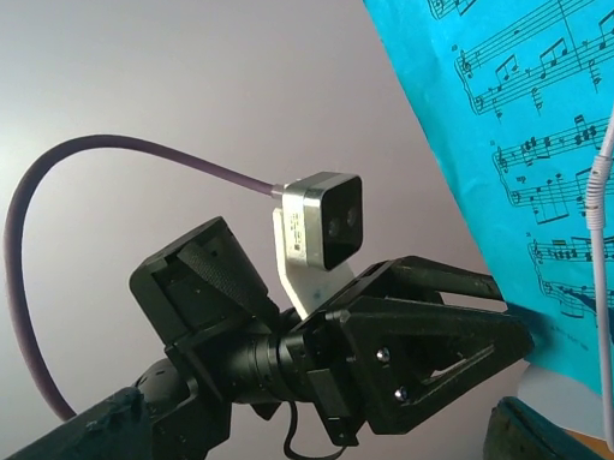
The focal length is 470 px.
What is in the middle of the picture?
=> It is a black robot arm gripper with a small camera mounted on it.
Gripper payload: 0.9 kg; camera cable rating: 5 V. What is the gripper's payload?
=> The gripper's payload is 0.9 kg.
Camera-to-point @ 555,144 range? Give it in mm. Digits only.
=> 150
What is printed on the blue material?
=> It is printed with black musical notation, with staves and notes.
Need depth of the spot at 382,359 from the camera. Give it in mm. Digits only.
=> 211
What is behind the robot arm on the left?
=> There is a plain, pale greyish wall or surface behind it.
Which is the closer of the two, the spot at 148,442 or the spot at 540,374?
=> spot at 148,442
